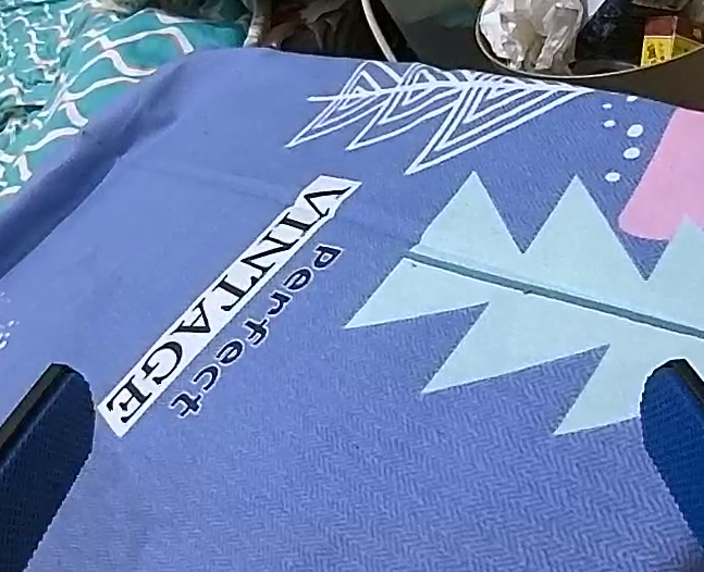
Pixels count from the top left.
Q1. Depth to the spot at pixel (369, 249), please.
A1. 293 millimetres

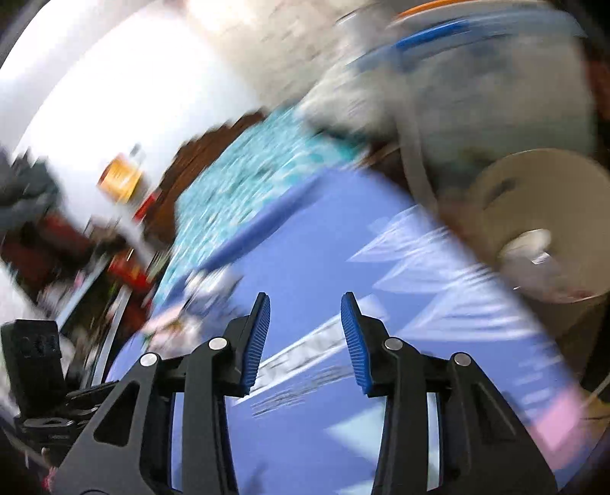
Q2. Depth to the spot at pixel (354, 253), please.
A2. 267 millimetres

